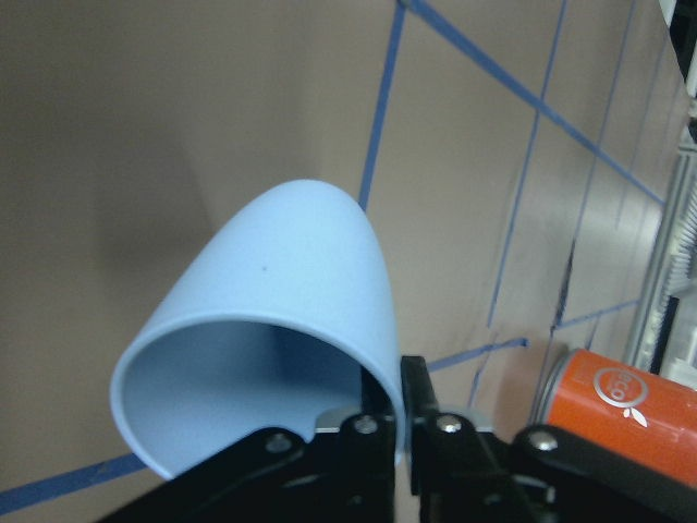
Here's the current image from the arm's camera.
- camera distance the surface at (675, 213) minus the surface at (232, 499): 104.4 centimetres
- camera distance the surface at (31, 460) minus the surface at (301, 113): -5.8 centimetres
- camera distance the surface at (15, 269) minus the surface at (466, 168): -22.1 centimetres
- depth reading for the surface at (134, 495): 22.9 centimetres
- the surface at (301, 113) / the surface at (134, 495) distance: 19.2 centimetres
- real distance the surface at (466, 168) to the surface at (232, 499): 33.5 centimetres
